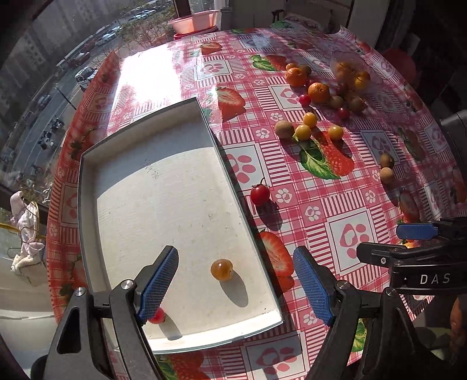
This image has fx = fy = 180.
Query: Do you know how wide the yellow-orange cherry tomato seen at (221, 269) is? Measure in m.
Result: 0.023 meters
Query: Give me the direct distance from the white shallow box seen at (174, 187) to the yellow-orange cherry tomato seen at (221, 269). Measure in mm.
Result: 113 millimeters
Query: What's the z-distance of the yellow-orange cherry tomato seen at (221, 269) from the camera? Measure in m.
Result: 0.166 meters
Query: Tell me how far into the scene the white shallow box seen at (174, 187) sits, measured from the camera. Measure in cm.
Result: 21.3 centimeters
